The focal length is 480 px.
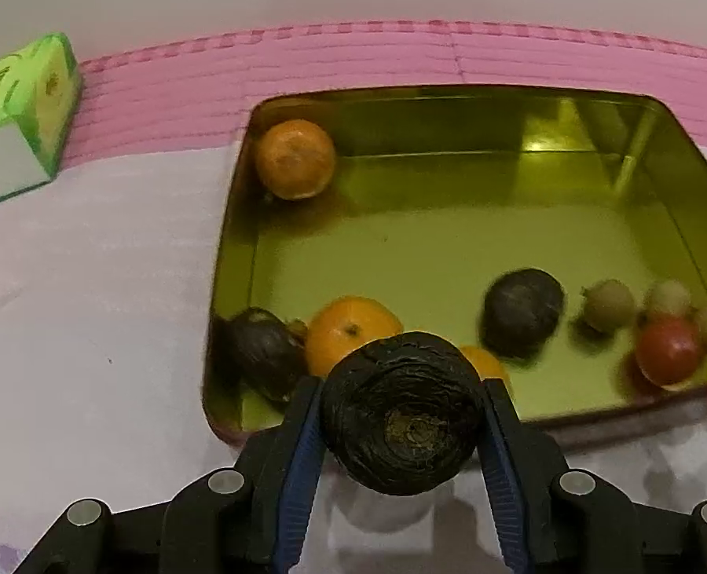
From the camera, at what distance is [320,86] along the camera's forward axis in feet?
1.07

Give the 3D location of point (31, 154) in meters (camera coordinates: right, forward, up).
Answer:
(-0.226, 0.274, 0.088)

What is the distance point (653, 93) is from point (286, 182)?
300 mm

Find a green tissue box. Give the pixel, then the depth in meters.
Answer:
[9,122], 0.249 meters

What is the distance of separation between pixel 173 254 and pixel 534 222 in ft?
0.64

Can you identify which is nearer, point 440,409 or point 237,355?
point 440,409

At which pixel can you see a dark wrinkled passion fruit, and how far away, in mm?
[401, 413], 106 mm

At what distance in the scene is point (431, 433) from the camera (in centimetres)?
10.5

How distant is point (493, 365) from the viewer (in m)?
0.17

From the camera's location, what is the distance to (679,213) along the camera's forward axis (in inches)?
9.06

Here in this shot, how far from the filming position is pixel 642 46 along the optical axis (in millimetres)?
349

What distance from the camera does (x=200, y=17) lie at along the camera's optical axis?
36.9 centimetres

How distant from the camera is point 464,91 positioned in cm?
23.9

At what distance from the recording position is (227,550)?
6.9 cm

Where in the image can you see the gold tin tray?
[460, 111]

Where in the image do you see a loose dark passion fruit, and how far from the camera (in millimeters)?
(523,313), 190 millimeters

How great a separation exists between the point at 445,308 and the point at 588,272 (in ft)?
0.26

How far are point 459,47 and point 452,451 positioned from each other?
33.8 cm

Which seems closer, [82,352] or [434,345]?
[434,345]

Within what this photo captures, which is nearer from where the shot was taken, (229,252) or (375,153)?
(229,252)

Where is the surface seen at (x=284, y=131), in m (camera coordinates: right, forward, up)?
(-0.036, 0.239, 0.079)
